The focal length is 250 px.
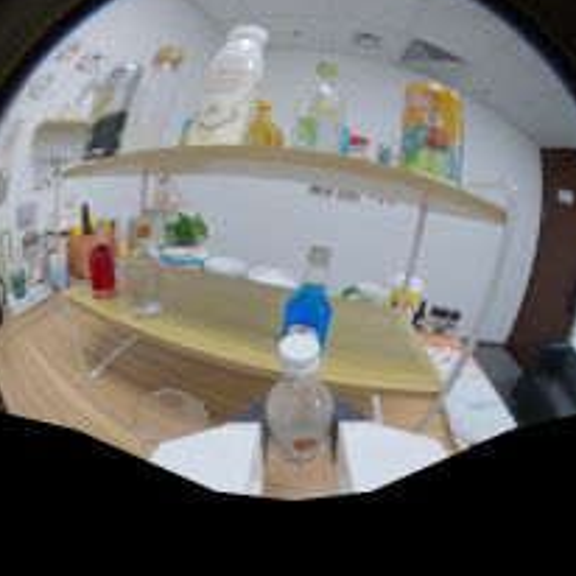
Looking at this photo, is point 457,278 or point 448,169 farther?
point 457,278

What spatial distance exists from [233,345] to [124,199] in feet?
4.407

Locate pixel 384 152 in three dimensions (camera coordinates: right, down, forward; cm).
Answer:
(77.2, -109.0, 163.6)

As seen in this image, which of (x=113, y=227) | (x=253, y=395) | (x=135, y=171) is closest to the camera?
(x=135, y=171)

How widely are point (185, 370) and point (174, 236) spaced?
118.3cm

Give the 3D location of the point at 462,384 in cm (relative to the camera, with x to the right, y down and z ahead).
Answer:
(36.1, 20.5, 38.0)

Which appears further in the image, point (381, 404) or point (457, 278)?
point (457, 278)

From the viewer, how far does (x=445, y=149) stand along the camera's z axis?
12.7cm

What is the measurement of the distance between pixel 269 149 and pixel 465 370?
625 mm

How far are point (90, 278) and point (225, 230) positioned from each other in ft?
6.390

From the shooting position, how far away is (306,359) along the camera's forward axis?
8.7 centimetres

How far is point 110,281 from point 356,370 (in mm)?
300

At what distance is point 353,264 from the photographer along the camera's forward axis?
6.571 ft

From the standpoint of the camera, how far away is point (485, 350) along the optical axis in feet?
6.224

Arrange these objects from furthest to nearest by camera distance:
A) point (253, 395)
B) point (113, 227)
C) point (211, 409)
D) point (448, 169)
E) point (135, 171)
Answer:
point (113, 227), point (253, 395), point (211, 409), point (135, 171), point (448, 169)

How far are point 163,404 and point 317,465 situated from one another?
0.673ft

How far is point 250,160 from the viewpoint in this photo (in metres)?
0.146

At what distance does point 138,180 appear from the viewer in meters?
1.144

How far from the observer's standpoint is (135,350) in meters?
0.392

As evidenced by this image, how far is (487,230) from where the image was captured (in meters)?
1.668

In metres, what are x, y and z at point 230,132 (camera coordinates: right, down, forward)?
(-0.046, -0.121, 0.159)

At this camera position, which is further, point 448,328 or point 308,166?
point 448,328

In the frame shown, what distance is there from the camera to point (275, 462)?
0.248m
